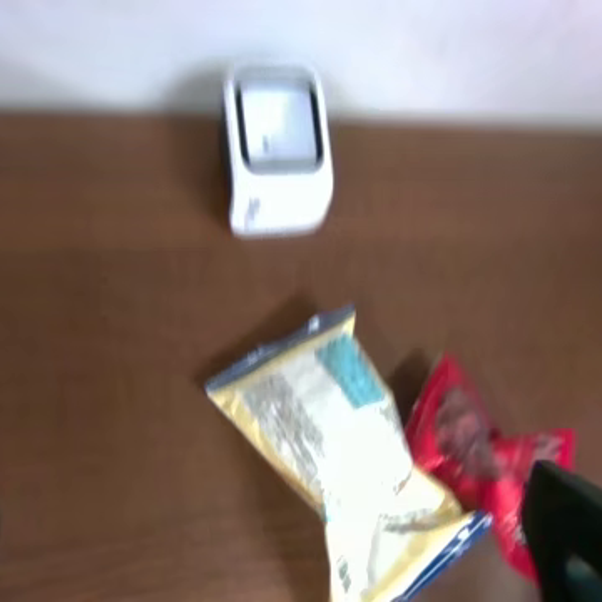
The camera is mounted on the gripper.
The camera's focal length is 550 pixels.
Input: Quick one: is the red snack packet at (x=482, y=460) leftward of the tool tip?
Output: No.
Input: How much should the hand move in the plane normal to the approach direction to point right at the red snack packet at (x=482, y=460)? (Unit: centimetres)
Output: 16.7 cm to the right and 21.6 cm down.
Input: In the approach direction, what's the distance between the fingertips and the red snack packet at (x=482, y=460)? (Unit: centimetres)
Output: 24.5 cm.
